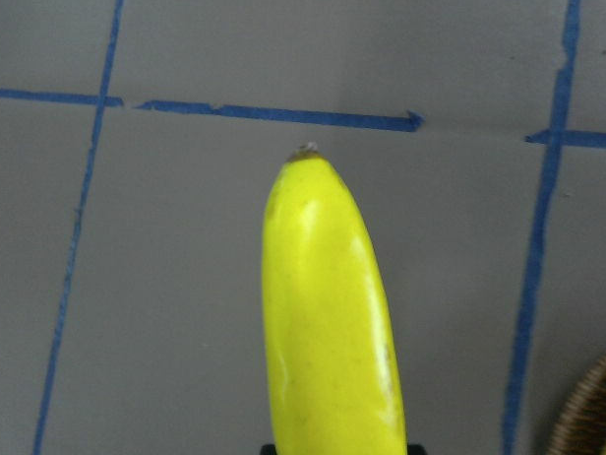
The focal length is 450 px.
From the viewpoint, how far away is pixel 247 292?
14.70 inches

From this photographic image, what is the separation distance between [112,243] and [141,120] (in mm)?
119

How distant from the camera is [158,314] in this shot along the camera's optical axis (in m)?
0.40

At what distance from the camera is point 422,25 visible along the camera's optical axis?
339 millimetres

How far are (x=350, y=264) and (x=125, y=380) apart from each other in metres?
0.35

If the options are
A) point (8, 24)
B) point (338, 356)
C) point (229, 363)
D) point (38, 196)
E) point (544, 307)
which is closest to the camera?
point (338, 356)

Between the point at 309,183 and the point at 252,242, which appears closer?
the point at 309,183

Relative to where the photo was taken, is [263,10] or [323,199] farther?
[263,10]

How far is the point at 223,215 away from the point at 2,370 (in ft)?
0.98

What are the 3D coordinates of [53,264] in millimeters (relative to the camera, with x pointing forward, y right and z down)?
(452, -249, 37)

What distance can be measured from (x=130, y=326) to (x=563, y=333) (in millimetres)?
346

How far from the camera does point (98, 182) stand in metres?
0.44

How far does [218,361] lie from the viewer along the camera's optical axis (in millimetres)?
378

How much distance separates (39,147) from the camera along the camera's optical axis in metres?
0.47

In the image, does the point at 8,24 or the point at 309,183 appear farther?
the point at 8,24

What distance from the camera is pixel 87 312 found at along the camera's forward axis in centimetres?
43.2

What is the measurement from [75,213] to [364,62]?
1.015 feet

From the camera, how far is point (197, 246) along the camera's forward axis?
15.51 inches

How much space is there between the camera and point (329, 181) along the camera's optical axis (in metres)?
0.15

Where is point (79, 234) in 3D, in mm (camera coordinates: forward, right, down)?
(443, -218, 7)

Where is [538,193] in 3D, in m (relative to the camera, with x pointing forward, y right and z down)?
(0.303, 0.157, -0.023)

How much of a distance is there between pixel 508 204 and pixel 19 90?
19.70 inches

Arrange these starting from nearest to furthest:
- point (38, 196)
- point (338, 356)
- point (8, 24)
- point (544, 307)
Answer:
point (338, 356), point (544, 307), point (38, 196), point (8, 24)
